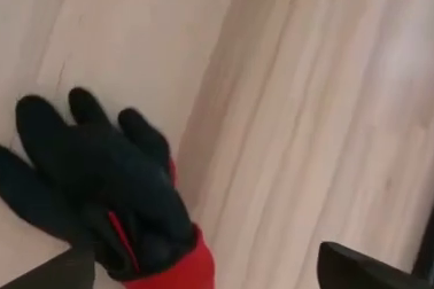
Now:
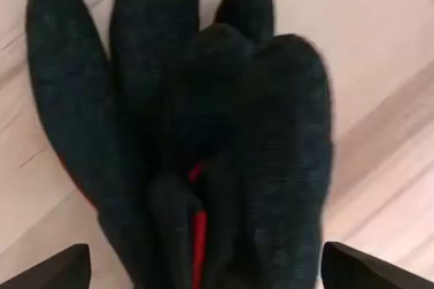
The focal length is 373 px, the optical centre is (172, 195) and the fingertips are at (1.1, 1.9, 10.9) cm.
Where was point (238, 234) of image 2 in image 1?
[134, 212]
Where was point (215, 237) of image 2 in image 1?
[126, 220]
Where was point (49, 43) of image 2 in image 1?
out of view
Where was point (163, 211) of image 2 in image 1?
[94, 222]
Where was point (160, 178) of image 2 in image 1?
[85, 208]
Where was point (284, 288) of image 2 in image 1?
[170, 224]
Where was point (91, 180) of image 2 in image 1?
[55, 228]
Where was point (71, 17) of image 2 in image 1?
[3, 157]
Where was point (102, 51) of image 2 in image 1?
[27, 165]
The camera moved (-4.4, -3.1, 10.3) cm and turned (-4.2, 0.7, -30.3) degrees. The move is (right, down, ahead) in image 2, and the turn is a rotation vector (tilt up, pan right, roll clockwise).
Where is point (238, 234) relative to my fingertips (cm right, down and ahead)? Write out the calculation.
Same point in image 1: (134, 212)
Lens distortion: small
With the camera's turn undone = (134, 212) rotated by (4.2, -0.7, 30.3) degrees = (133, 163)
Disparity in x = 133 - 238 = -105 px
Pixels from centre = 133 - 172 = -39 px
Depth = (focal length * move right - pixels from centre * move ahead) / disparity = (373 * (-4.4) - (-39) * 10.3) / (-105) = (-1641.2 - (-401.7)) / (-105) = -1239.5 / (-105) = 11.8 cm
Right of the camera = (x - centre x) * depth / focal length = (238 - 172) * 11.8 / 373 = 2.1 cm
Down from the camera = (y - centre y) * depth / focal length = (234 - 195) * 11.8 / 373 = 1.2 cm
From the fingertips = (right, down, depth) - fingertips = (2.1, 1.2, 11.8) - (1.1, 1.9, 10.9) = (1.0, -0.7, 0.9) cm
Between the fingers? maybe
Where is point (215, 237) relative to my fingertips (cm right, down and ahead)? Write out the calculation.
Same point in image 1: (126, 220)
Lens distortion: small
With the camera's turn undone = (126, 220) rotated by (4.2, -0.7, 30.3) degrees = (122, 166)
Disparity in x = 122 - 215 = -93 px
Pixels from centre = 122 - 172 = -50 px
Depth = (focal length * move right - pixels from centre * move ahead) / disparity = (373 * (-4.4) - (-50) * 10.3) / (-93) = (-1641.2 - (-515)) / (-93) = -1126.2 / (-93) = 12.1 cm
Right of the camera = (x - centre x) * depth / focal length = (215 - 172) * 12.1 / 373 = 1.4 cm
Down from the camera = (y - centre y) * depth / focal length = (237 - 195) * 12.1 / 373 = 1.4 cm
From the fingertips = (right, down, depth) - fingertips = (1.4, 1.4, 12.1) - (1.1, 1.9, 10.9) = (0.3, -0.5, 1.2) cm
Between the fingers? maybe
